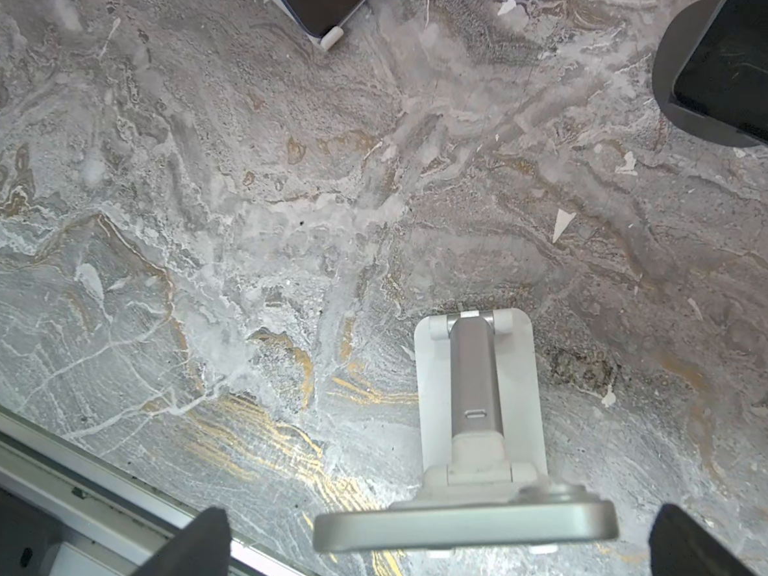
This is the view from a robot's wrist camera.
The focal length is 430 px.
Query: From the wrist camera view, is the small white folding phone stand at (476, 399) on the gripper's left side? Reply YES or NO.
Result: NO
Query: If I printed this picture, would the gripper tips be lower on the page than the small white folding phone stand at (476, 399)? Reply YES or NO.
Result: YES
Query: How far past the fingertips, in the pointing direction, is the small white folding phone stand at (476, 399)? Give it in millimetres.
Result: 85 millimetres
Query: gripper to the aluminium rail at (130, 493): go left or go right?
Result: Left
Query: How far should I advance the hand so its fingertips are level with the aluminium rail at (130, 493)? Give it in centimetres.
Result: 12 centimetres
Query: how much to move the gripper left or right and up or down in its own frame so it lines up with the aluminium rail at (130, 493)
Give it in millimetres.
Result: Left by 183 millimetres, down by 137 millimetres
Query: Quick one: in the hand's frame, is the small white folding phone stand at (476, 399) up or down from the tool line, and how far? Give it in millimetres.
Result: Down by 40 millimetres
